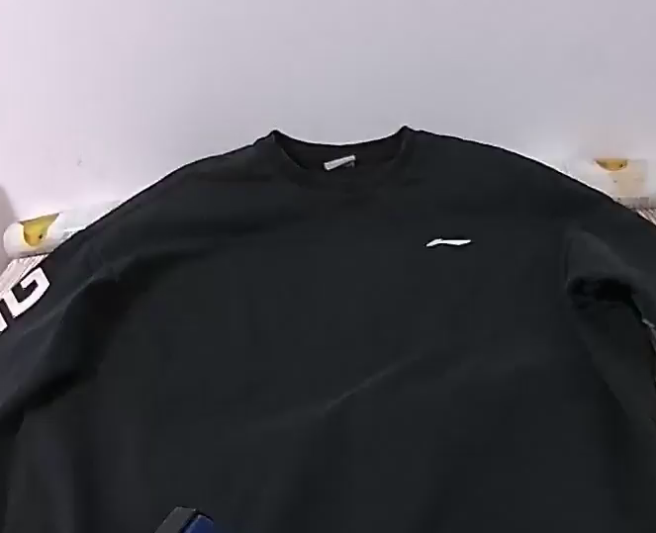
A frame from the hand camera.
Question: the depth at the surface at column 292, row 490? I need it in m.
Answer: Roughly 0.363 m.

Question: is the surface at column 47, row 139 nearer to camera compared to the surface at column 9, row 386
Answer: Nope.

Question: How far away does the surface at column 127, row 17 sit from the point where this was shot? I need it in m.
Answer: Roughly 0.718 m.

Question: Could you estimate how far the surface at column 360, row 218 is from the camera? I need it in m.
Answer: Roughly 0.669 m.

